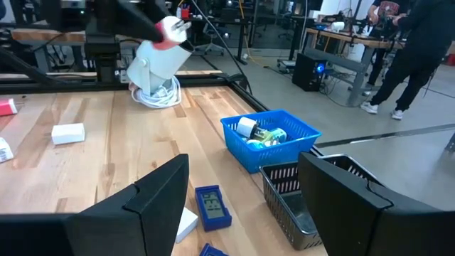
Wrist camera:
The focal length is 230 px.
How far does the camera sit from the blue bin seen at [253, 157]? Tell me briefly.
Roughly 36.5 cm.
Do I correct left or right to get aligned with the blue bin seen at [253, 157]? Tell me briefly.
I'd say right.
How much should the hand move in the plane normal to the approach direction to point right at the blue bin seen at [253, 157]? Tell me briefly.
It's 3.1 cm to the right and 11.6 cm down.
